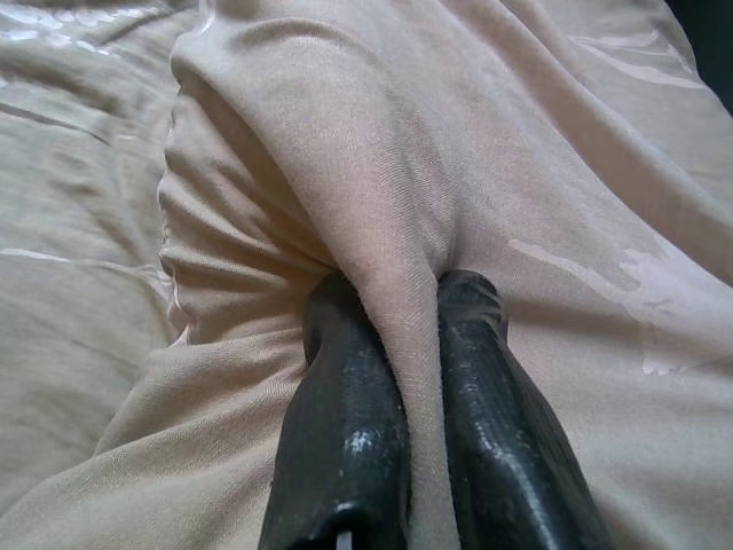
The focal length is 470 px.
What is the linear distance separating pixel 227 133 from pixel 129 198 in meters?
0.156

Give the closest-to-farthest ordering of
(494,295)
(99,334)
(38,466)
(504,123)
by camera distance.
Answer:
(494,295), (504,123), (38,466), (99,334)

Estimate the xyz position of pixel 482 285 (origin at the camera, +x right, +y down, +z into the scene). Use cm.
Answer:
(1.9, 0.2, 7.9)

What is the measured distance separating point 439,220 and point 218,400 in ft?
0.217

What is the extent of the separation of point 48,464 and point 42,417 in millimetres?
19

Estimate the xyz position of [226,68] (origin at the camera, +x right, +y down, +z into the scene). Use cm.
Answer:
(-3.6, -5.2, 11.6)

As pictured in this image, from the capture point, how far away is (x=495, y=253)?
116mm

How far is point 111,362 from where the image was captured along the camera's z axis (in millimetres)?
205

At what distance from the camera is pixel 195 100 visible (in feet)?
0.426

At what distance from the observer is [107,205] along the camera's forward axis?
9.25 inches

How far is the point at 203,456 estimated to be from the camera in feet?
0.323

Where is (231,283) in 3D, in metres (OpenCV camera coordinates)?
(-0.034, 0.002, 0.115)

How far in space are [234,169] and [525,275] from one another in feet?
0.249

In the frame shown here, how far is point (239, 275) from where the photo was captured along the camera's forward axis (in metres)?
0.113

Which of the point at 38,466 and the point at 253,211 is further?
the point at 38,466

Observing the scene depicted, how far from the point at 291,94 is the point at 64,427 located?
177 mm

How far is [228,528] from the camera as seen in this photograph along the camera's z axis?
8.5 cm

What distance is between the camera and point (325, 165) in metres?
0.077

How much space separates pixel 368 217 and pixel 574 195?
80 mm

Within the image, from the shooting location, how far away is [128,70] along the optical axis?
27.0cm

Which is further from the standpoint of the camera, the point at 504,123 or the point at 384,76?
the point at 504,123

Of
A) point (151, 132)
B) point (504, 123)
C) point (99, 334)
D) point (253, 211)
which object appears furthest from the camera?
point (151, 132)
